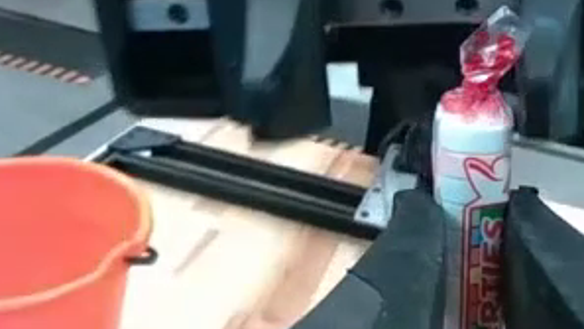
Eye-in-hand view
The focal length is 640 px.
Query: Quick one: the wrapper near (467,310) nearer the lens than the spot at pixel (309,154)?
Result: yes
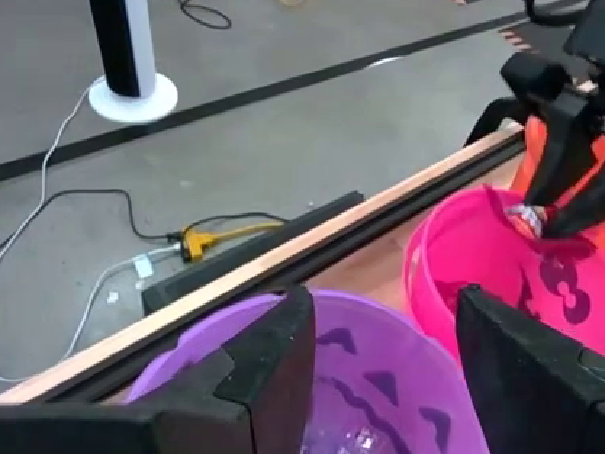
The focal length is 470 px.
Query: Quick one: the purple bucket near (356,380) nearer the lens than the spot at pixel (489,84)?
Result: yes
